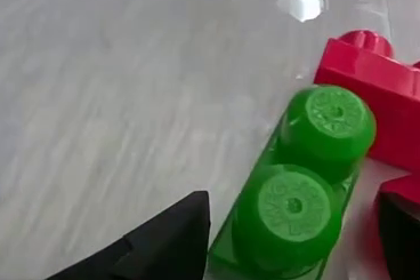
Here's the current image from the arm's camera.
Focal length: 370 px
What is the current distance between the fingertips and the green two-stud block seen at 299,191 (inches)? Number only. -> 0.4
